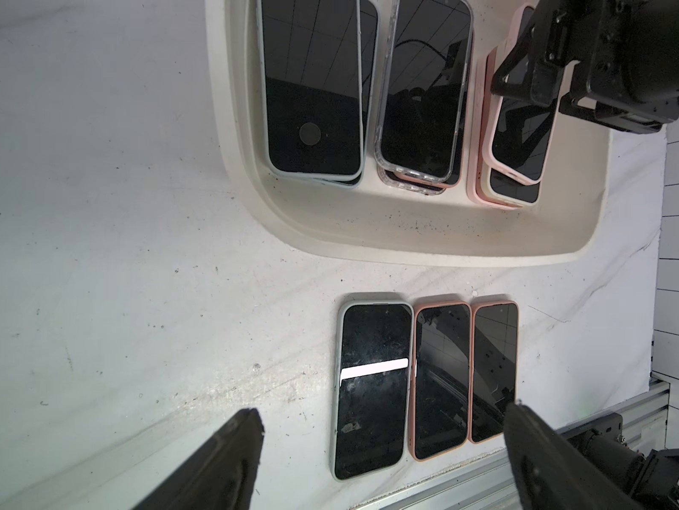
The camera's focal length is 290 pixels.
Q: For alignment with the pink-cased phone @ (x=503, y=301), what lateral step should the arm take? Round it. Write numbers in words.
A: Right: sixteen centimetres.
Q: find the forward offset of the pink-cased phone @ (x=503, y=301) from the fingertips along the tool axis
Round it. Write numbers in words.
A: Twenty-two centimetres.
